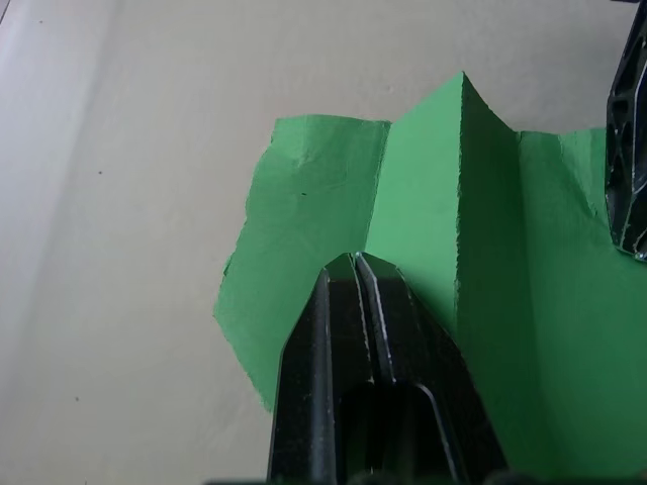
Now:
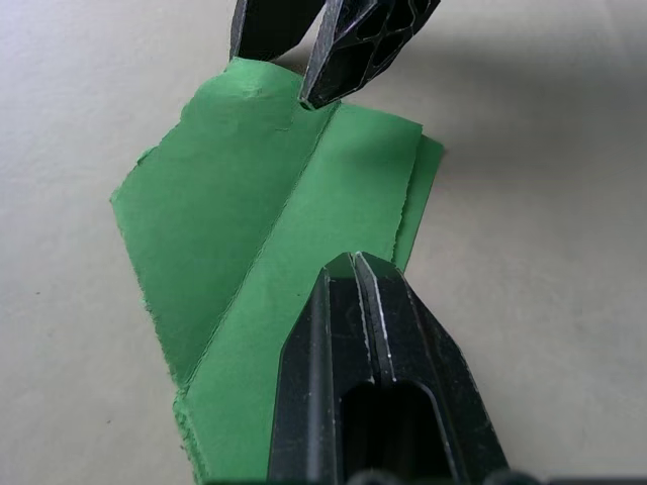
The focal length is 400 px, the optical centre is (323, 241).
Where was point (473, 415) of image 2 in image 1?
on the gripper
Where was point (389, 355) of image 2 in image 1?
on the gripper
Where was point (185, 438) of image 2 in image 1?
out of view
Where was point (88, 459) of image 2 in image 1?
out of view
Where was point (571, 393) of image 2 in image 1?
out of view
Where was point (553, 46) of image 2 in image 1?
out of view
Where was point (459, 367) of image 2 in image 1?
on the gripper
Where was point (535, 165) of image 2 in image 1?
out of view
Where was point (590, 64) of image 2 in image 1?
out of view
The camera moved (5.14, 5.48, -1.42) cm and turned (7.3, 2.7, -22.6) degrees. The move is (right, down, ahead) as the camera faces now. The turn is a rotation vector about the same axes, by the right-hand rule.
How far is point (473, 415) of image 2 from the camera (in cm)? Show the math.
Match in image 1: it moves with the camera, so can't triangulate
Depth by eye ≈ 5.7 cm
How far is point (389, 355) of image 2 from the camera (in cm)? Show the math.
Match in image 1: it moves with the camera, so can't triangulate
Depth by eye ≈ 6.0 cm
